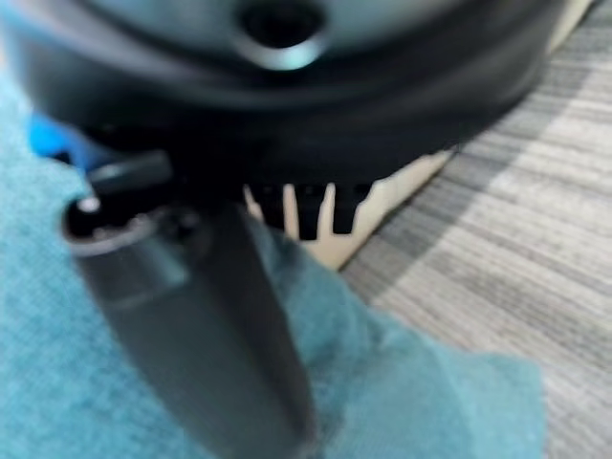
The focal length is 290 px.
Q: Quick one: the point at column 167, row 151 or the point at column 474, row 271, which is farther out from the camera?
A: The point at column 474, row 271 is farther.
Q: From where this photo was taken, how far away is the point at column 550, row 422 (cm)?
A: I'd say 22.4 cm.
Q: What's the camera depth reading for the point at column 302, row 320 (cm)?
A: Approximately 10.3 cm.
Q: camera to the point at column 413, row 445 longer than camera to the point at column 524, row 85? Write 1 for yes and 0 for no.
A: 1
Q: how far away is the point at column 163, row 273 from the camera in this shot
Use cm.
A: Approximately 6.2 cm.
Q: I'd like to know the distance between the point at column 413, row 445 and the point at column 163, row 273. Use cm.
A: Roughly 11.6 cm in a straight line.
